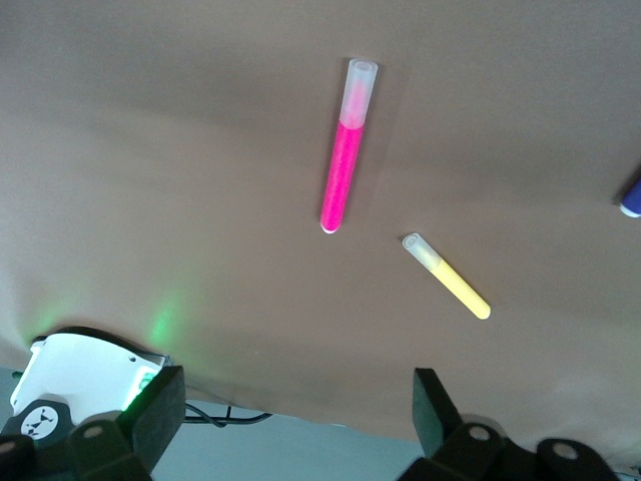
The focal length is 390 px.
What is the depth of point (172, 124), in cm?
25.7
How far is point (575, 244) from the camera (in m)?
0.297
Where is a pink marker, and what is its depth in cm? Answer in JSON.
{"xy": [362, 74], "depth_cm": 20.9}
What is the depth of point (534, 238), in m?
0.299
